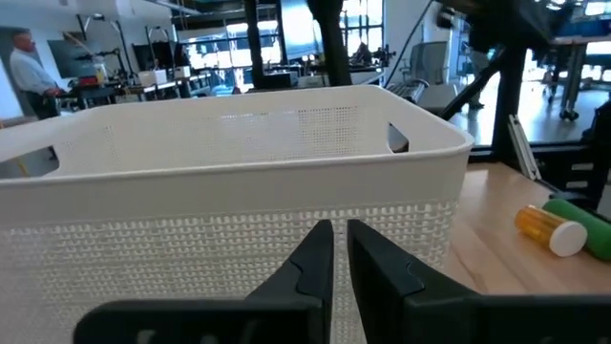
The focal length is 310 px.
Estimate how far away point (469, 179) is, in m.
0.62
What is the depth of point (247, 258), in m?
0.16
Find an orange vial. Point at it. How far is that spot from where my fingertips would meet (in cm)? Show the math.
Where the fingertips would meet: at (336, 229), depth ≈ 11.0 cm
Orange vial: at (558, 233), depth ≈ 37.9 cm
Ahead = object depth − fingertip depth = 37.9 − 11.0 = 26.9 cm
Right of the fingertips ≈ 30.1 cm
Down from the fingertips ≈ 5.4 cm
Straight-line distance = √(ahead² + right² + down²) = √(26.9² + 30.1² + 5.4²) = 40.7 cm
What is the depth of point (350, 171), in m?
0.14
